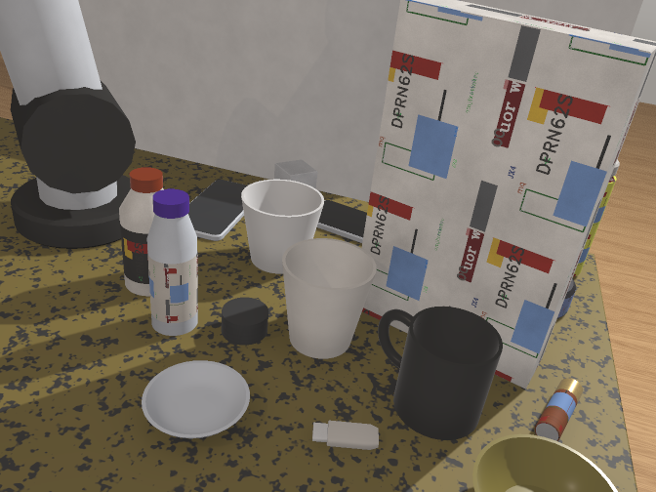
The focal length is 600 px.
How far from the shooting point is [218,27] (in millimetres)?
1144

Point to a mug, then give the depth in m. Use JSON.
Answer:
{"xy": [435, 382], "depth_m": 0.461}

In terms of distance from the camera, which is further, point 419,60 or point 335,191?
point 335,191

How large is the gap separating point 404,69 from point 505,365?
28.2cm

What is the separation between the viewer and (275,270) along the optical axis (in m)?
0.669

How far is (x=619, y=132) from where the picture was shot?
423 mm

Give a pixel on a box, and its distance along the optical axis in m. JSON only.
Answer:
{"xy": [495, 164], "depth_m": 0.483}

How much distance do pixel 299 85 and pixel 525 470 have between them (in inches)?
34.18

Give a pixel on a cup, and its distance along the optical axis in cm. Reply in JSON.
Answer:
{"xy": [277, 227], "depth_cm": 62.9}

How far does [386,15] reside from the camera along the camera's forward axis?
1.043 m

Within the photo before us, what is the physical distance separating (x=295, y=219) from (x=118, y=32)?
0.806 metres

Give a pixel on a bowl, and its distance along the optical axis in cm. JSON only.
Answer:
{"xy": [195, 399], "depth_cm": 49.4}

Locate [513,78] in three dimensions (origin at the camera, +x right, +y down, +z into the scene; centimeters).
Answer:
(14.1, -12.7, 44.9)

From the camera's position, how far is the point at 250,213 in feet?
2.080

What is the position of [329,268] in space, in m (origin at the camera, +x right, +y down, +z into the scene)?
(0.001, 0.022, 0.584)

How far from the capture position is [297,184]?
69.3 centimetres

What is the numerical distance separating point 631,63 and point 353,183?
826mm

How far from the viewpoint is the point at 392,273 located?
0.584 metres

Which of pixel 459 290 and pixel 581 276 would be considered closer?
pixel 459 290

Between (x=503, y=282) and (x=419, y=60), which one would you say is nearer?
(x=419, y=60)

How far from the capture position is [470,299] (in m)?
0.546
